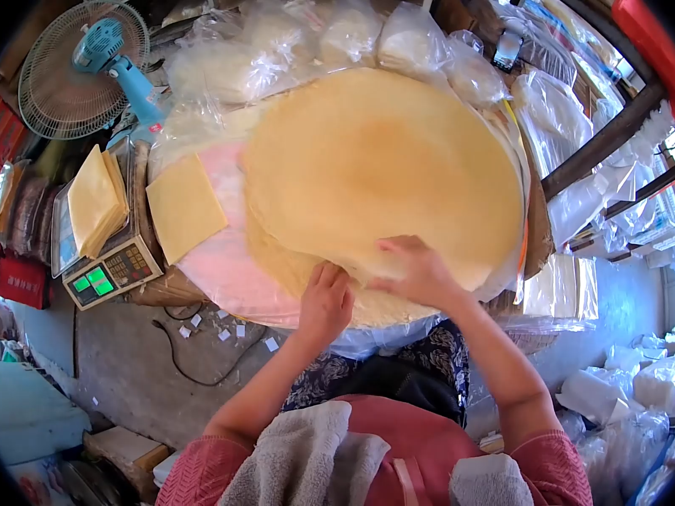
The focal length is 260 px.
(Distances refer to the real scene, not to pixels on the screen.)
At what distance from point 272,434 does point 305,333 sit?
0.151 meters

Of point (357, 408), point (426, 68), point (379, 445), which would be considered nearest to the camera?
point (379, 445)

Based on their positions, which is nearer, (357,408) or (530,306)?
(357,408)

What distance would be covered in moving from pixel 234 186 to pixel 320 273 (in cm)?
23.6

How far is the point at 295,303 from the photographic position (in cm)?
40.9

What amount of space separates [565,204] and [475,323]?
40.6 centimetres

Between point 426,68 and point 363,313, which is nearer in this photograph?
point 363,313

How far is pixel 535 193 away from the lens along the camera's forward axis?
428 millimetres

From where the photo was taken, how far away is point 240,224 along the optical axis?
16.77 inches

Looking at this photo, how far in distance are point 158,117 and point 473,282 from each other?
811 mm

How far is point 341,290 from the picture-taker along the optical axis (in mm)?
358

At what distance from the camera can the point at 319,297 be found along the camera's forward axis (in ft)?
1.152

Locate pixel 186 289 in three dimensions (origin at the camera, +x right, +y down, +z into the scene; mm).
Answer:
(-300, 70, 450)

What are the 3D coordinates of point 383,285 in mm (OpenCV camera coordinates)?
(63, 44, 348)

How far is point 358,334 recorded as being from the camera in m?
0.436

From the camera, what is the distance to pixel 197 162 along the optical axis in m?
0.445

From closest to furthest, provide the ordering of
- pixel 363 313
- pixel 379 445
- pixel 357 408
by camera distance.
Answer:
pixel 379 445, pixel 357 408, pixel 363 313

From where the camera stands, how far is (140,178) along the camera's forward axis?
16.52 inches

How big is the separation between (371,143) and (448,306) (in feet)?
1.143

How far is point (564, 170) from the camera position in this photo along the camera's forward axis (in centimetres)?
38.0

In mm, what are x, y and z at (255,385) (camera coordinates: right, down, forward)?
(-113, 179, 309)

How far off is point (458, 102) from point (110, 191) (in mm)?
808
